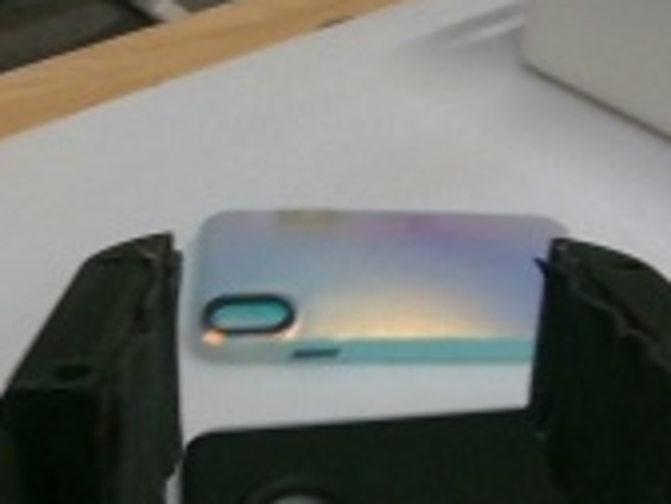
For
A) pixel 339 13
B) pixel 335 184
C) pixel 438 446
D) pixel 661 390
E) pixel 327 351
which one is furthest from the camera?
pixel 339 13

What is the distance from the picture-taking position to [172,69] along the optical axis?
1.632 ft

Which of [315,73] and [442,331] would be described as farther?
[315,73]

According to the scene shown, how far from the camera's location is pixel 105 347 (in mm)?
79

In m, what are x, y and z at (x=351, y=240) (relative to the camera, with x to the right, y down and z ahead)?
(0.005, -0.004, 0.337)

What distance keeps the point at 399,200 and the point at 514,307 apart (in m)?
0.081

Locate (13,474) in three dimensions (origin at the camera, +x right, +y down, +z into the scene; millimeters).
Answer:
(-26, 18, 67)

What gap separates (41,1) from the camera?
195.6 centimetres

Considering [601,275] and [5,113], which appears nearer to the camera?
[601,275]

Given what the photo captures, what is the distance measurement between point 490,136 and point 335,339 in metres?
0.164

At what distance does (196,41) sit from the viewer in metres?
0.524

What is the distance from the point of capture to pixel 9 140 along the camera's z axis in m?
0.395

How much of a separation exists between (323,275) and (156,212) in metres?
0.083

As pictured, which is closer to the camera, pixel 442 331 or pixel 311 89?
pixel 442 331

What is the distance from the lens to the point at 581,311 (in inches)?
3.74

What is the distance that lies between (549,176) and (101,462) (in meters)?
0.344

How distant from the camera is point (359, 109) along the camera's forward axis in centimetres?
43.2

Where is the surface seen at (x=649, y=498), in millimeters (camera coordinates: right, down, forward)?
(29, 23, 81)

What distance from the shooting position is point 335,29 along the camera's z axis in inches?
19.63

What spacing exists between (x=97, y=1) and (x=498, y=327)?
1.869 m

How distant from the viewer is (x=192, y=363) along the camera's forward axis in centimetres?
29.7

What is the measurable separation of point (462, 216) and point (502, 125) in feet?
0.296

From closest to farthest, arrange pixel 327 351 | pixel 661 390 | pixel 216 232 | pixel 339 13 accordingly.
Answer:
pixel 661 390 → pixel 327 351 → pixel 216 232 → pixel 339 13
